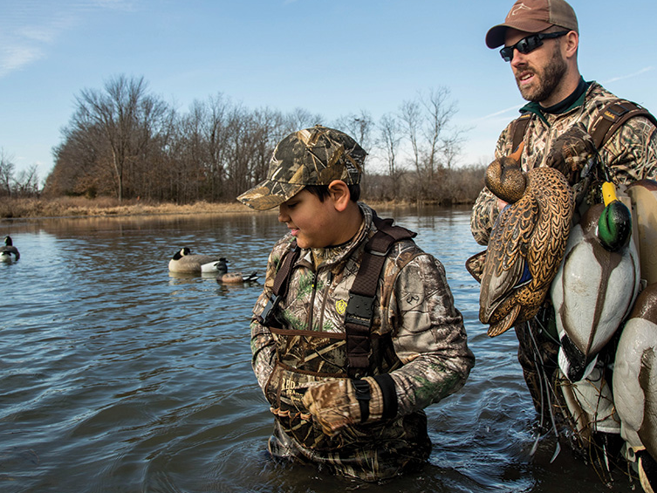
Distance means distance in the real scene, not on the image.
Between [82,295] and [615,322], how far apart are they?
34.3 ft

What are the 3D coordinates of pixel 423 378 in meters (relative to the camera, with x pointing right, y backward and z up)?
(0.42, -2.54, -0.58)

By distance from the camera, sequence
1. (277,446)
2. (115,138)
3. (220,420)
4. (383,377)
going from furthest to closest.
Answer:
1. (115,138)
2. (220,420)
3. (277,446)
4. (383,377)

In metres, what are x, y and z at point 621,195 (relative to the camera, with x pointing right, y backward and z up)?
(1.40, -2.75, 0.24)

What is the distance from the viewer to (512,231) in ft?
8.57

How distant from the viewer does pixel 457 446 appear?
3935 millimetres

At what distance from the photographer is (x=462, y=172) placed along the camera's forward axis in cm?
7039

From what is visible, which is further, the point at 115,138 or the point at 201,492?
the point at 115,138

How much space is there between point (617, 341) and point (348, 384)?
1.30 m

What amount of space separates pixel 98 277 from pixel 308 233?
38.7ft

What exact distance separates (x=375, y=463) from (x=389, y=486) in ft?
0.72

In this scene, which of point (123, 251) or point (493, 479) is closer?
point (493, 479)

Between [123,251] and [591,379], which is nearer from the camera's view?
[591,379]

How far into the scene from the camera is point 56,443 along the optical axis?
4345mm

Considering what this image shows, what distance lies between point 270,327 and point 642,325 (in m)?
1.77

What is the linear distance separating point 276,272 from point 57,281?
11.4m

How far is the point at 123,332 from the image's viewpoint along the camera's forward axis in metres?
8.07

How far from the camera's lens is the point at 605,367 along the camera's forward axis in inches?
110

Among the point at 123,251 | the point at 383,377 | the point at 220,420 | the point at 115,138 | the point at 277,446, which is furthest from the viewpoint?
the point at 115,138

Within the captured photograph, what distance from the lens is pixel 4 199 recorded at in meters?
54.1

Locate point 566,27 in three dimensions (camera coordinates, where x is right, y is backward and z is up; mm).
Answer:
(1291, -3142, 1185)

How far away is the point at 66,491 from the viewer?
11.7ft

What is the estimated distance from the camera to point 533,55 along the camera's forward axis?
3208 millimetres
